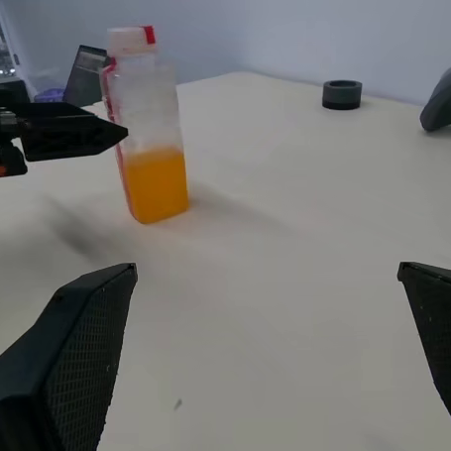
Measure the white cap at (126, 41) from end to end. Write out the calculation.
Real size ≈ 3.5 cm
Endpoints: (109, 43), (155, 38)
Apparent size = √((155 - 109)² + (43 - 38)²) = 46 px
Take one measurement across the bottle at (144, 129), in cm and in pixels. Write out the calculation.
Real size ≈ 16.2 cm
Endpoints: (131, 28), (157, 221)
Apparent size = √((157 - 131)² + (221 - 28)²) = 195 px
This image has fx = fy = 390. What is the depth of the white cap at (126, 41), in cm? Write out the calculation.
Distance = focal length × real size / apparent size = 390 × 3.5 / 46 = 29.7 cm
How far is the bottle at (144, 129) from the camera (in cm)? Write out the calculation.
Distance = focal length × real size / apparent size = 390 × 16.2 / 195 = 32.4 cm
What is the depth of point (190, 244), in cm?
33.9
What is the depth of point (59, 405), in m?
0.061
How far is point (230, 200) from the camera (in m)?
0.402
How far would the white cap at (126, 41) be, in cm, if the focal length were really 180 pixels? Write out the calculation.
Distance = focal length × real size / apparent size = 180 × 3.5 / 46 = 13.7 cm
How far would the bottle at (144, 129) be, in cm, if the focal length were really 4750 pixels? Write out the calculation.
Distance = focal length × real size / apparent size = 4750 × 16.2 / 195 = 394.6 cm
